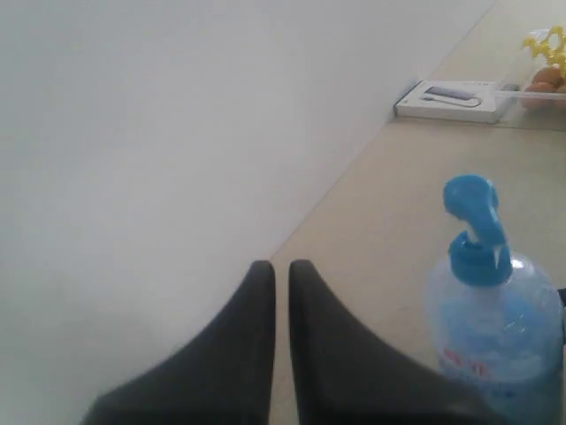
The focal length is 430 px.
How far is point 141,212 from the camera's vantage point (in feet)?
1.57

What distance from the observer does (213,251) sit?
568 mm

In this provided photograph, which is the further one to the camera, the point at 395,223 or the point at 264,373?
the point at 395,223

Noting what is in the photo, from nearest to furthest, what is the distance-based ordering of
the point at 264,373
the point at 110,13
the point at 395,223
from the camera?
the point at 264,373 → the point at 110,13 → the point at 395,223

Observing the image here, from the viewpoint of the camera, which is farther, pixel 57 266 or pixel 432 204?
pixel 432 204

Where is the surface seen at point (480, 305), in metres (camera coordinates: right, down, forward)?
(0.136, 0.076, 0.300)

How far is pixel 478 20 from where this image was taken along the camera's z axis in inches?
40.81

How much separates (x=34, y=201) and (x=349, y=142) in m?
0.50

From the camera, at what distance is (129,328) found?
1.616 feet

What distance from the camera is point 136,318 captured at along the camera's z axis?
0.50 metres

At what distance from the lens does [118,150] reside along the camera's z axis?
1.441 feet

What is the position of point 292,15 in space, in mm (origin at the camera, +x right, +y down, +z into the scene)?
(15, -238, 587)

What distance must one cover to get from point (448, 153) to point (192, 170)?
0.42 m

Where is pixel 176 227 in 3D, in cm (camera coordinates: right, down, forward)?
(-12.4, 4.1, 51.6)

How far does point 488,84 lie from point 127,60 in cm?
62.8

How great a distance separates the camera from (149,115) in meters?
0.46

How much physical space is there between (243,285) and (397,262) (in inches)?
20.10

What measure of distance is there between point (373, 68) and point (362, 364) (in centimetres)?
74.4

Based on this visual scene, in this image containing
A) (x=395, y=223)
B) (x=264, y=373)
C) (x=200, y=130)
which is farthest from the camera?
(x=395, y=223)

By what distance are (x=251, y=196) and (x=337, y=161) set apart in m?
0.20

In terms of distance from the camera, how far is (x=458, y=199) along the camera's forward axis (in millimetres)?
277

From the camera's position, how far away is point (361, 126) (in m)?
0.77

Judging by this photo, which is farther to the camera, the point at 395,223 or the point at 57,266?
the point at 395,223
